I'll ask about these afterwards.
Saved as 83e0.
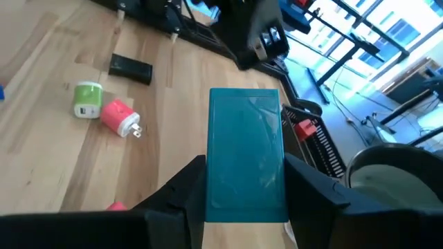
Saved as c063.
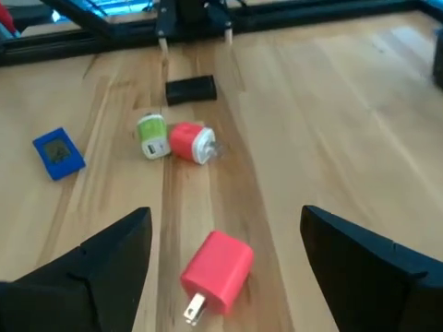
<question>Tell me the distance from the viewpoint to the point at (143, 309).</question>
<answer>19.7 cm.</answer>
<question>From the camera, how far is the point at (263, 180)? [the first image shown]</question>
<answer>9.0 cm.</answer>
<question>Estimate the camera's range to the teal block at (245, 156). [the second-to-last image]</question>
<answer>9.3 cm.</answer>
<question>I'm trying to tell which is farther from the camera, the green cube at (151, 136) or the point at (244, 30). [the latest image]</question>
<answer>The point at (244, 30).</answer>
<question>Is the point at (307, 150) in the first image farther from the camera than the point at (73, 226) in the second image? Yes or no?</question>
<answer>Yes.</answer>
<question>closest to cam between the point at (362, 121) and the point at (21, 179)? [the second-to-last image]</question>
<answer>The point at (21, 179).</answer>
